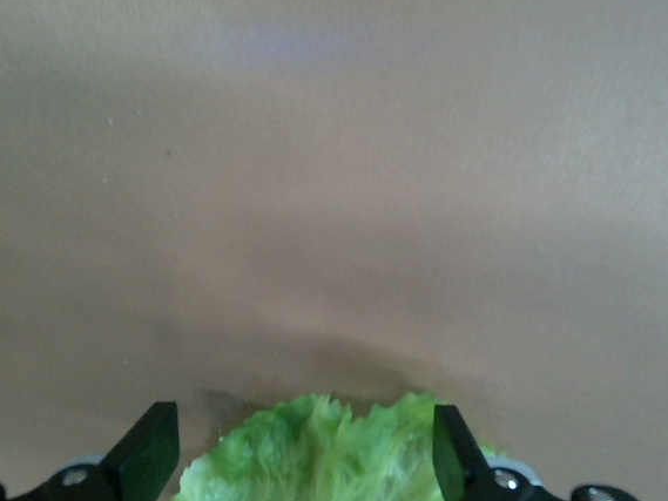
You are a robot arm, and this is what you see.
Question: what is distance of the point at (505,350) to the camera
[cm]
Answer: 15.8 centimetres, roughly.

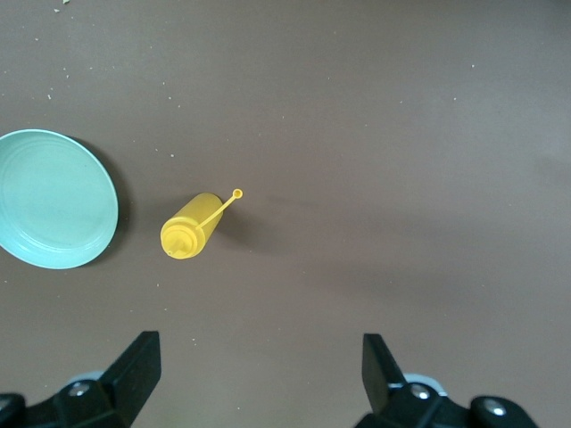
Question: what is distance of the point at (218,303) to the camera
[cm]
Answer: 54.2 centimetres, roughly.

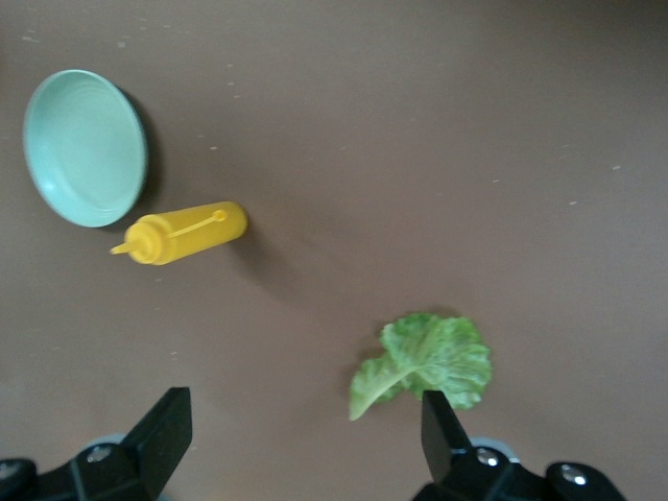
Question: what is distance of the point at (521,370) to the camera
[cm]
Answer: 42.4 centimetres, roughly.

